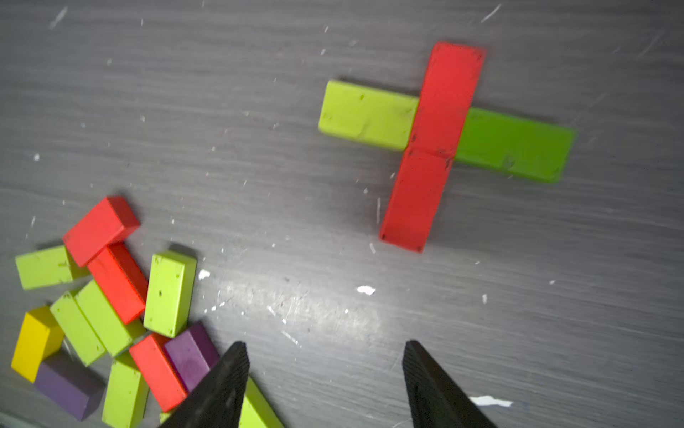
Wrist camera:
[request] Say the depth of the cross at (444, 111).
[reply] Roughly 14.9 centimetres from the viewpoint.
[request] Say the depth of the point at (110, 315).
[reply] Roughly 20.8 centimetres from the viewpoint.
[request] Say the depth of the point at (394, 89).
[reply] Roughly 16.7 centimetres from the viewpoint.
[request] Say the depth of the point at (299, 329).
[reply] Roughly 19.4 centimetres from the viewpoint.
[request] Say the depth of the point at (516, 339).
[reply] Roughly 16.4 centimetres from the viewpoint.
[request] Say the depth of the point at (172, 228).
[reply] Roughly 20.8 centimetres from the viewpoint.
